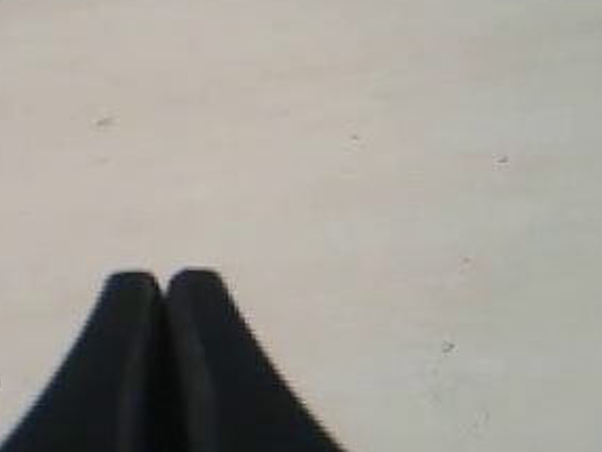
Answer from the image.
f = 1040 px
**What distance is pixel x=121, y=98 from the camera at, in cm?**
53.8 cm.

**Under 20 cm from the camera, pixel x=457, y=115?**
Nope.

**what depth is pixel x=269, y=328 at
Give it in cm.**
39.7 cm.

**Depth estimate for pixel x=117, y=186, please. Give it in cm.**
47.5 cm.

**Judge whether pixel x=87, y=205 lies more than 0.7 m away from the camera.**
Nope.

